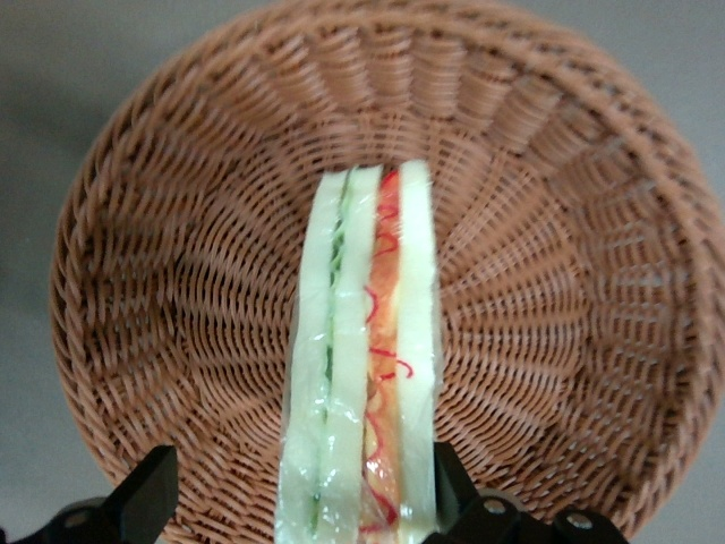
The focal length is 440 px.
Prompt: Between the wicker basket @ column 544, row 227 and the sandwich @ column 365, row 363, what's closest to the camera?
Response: the sandwich

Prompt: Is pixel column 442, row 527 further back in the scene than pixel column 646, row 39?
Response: nope

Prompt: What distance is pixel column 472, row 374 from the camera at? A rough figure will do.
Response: about 23 centimetres

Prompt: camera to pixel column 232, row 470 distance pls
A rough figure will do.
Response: about 23 centimetres

